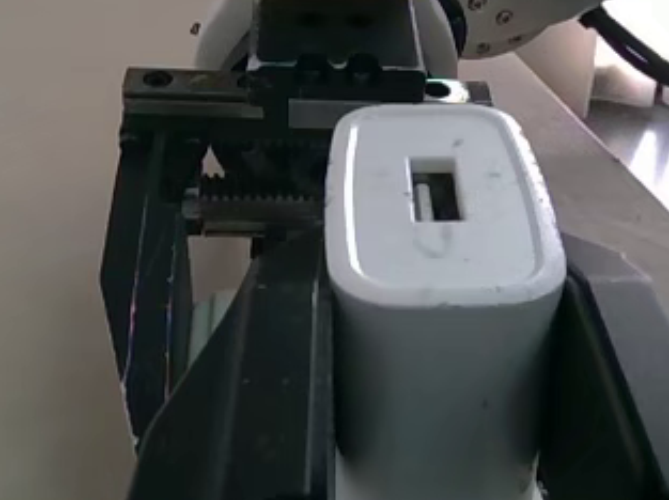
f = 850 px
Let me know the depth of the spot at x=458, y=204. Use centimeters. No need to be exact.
9

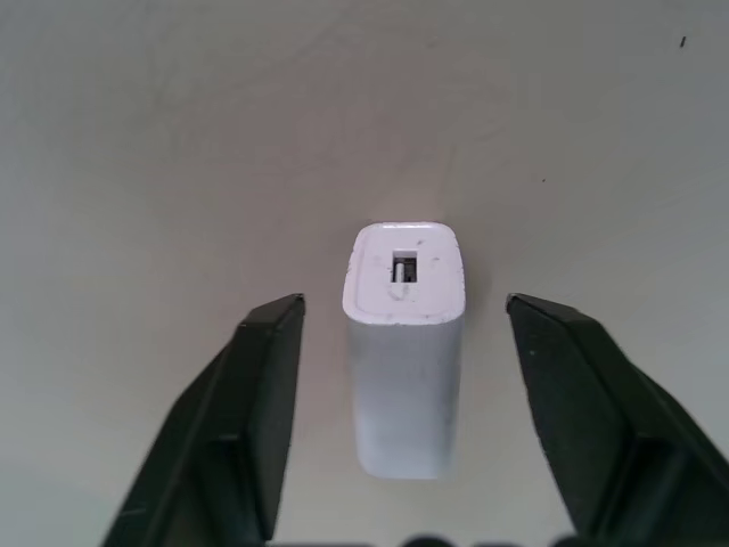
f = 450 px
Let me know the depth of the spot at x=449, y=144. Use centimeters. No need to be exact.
10

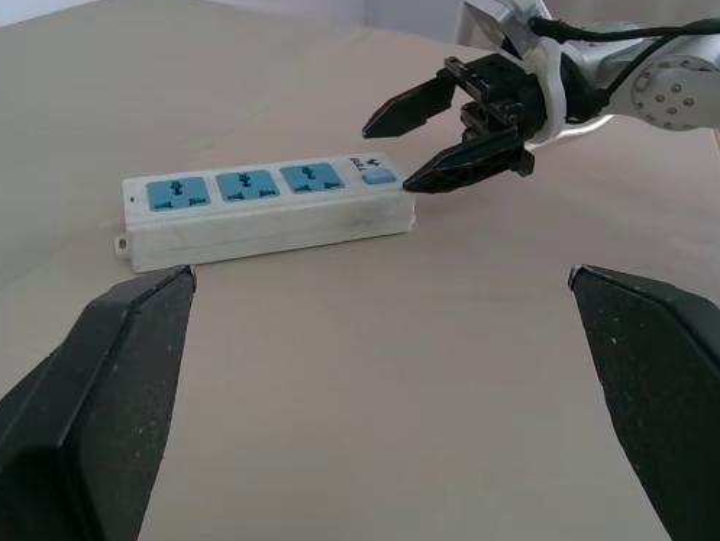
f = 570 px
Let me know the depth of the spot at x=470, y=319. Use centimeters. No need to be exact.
32

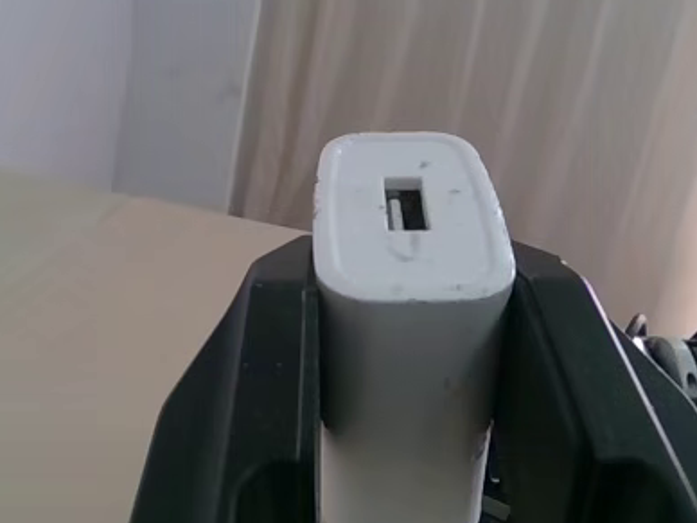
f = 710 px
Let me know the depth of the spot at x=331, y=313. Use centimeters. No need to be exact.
8

